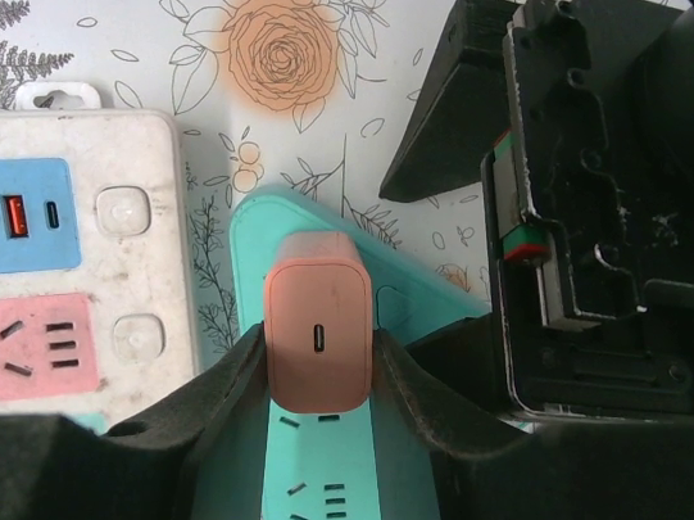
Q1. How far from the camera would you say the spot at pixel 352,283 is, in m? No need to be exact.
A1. 0.13 metres

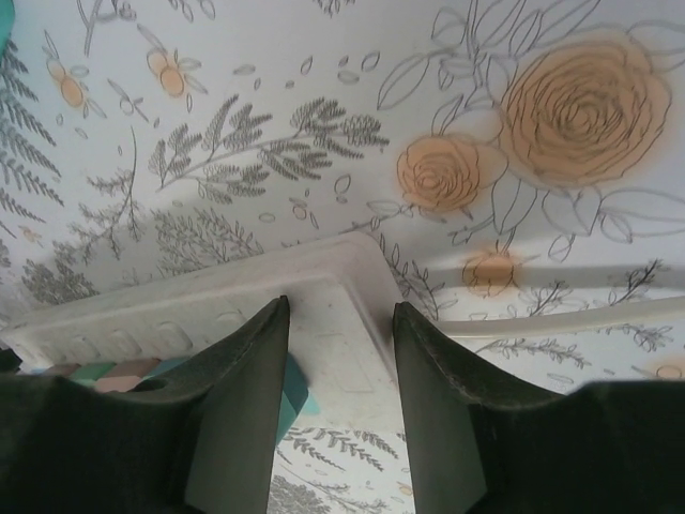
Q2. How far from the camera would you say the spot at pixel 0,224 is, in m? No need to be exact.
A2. 0.26 metres

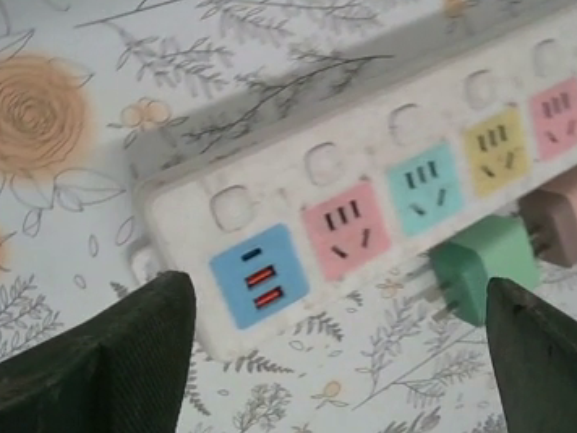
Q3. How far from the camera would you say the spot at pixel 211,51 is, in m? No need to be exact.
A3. 0.26 metres

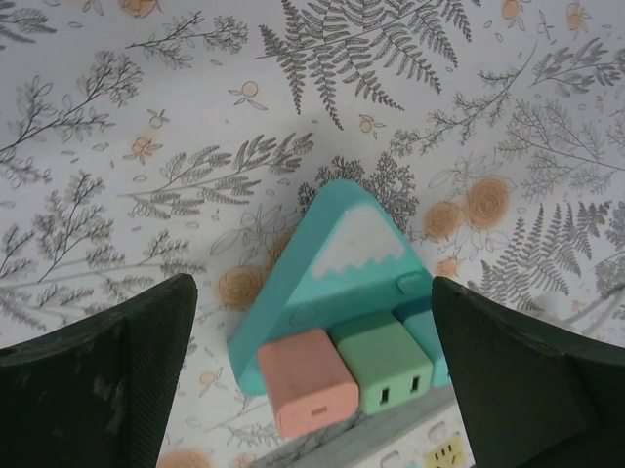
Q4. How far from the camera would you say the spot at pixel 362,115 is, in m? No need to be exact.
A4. 0.23 metres

